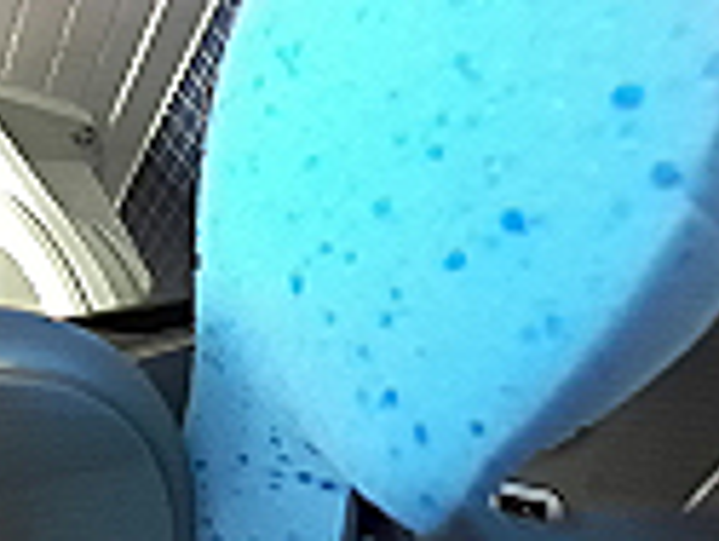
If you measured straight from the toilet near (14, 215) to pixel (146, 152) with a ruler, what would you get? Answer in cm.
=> Roughly 41.1 cm in a straight line.
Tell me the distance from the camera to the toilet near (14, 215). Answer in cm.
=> Its depth is about 68.2 cm.
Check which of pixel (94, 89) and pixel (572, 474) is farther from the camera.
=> Pixel (94, 89) is further.
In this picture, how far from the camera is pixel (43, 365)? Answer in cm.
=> Pixel (43, 365) sits about 10.2 cm away.
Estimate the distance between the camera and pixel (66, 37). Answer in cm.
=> That's 83.3 cm.
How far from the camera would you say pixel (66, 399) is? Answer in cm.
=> That's 10.4 cm.
